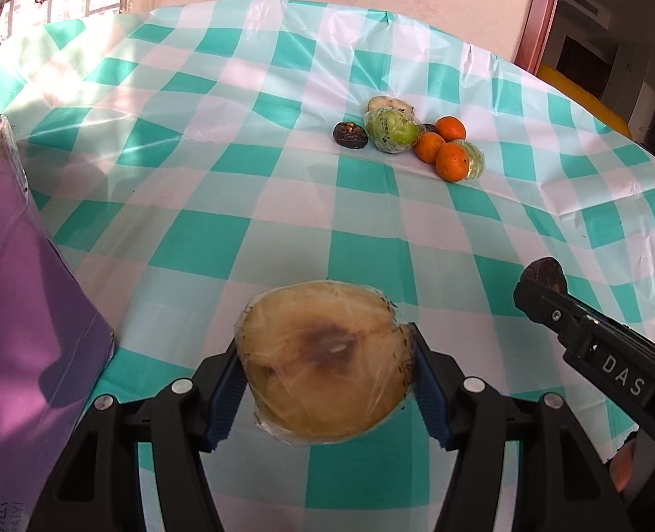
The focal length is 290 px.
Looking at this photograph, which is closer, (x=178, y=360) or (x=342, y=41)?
(x=178, y=360)

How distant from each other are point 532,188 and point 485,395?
37.6 centimetres

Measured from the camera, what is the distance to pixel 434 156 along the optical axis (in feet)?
0.95

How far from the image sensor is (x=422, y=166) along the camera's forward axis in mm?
299

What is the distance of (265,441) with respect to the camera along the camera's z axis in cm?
10.8

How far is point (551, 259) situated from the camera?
0.470 ft

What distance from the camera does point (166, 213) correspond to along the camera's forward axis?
19.1cm

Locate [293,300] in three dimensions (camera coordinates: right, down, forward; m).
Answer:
(-0.013, 0.013, 0.108)

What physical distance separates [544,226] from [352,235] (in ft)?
0.82

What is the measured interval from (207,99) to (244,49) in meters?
0.13

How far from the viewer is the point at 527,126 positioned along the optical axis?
328 millimetres

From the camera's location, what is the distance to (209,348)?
0.13 meters

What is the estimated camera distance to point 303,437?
0.260 ft

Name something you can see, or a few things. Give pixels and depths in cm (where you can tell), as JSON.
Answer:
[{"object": "purple box", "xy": [7, 314]}, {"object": "plastic-wrapped halved fruit", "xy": [324, 359], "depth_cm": 9.2}]

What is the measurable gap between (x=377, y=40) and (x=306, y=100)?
0.458ft

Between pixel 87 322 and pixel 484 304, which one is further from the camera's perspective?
pixel 484 304

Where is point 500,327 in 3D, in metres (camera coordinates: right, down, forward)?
(0.116, 0.042, 0.166)

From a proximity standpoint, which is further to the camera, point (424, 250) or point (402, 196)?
point (402, 196)
